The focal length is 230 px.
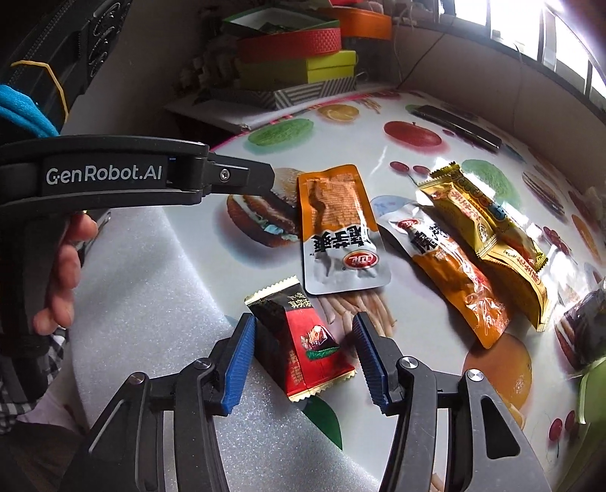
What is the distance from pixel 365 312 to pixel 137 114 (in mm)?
1001

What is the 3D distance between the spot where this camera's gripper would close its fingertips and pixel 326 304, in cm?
1.7

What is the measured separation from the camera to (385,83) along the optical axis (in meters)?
0.45

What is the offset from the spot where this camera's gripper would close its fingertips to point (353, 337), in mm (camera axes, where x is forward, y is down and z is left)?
(-18, 4, -25)

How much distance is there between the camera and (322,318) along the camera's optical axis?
0.427 ft

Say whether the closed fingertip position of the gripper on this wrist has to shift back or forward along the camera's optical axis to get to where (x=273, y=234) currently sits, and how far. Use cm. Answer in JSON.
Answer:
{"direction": "forward", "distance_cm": 4.1}

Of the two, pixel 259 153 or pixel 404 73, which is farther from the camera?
pixel 404 73

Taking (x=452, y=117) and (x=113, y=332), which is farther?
(x=452, y=117)

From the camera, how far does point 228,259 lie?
6.31 inches

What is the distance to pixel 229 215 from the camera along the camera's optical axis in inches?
7.36

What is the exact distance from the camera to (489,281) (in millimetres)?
121

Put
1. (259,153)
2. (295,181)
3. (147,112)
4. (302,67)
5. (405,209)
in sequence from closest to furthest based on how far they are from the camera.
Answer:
(405,209) → (295,181) → (259,153) → (302,67) → (147,112)

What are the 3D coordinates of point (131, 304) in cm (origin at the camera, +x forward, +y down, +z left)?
(13.7, 3.5, 12.7)

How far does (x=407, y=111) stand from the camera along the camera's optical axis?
1.032 ft

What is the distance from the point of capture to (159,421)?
0.177ft

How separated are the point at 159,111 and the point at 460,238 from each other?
100.7 cm

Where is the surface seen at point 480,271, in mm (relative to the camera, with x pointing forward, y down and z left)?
(126, 9, -122)

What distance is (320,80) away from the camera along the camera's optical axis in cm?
35.2

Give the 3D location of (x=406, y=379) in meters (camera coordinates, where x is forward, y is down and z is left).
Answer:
(0.067, 0.042, -0.036)

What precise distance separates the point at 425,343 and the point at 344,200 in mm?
117

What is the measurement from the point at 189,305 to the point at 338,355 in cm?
9.8

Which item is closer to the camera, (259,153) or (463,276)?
(463,276)

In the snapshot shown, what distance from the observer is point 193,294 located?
142 mm

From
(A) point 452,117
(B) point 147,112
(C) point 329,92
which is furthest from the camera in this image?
(B) point 147,112

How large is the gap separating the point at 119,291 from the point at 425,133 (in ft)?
1.30

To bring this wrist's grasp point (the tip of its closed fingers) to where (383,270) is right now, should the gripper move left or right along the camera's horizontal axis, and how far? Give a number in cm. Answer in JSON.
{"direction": "right", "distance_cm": 5.0}

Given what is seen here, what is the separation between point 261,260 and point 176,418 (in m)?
0.12
